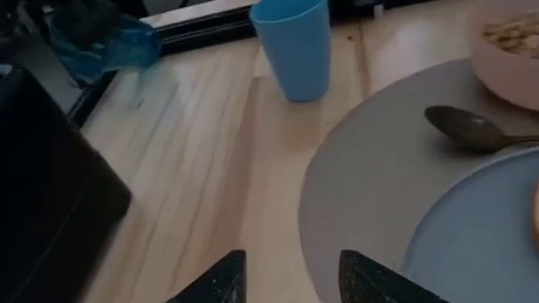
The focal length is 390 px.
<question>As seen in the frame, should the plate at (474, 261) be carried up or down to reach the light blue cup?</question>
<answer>up</answer>
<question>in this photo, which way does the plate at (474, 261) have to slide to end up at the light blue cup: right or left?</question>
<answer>left</answer>
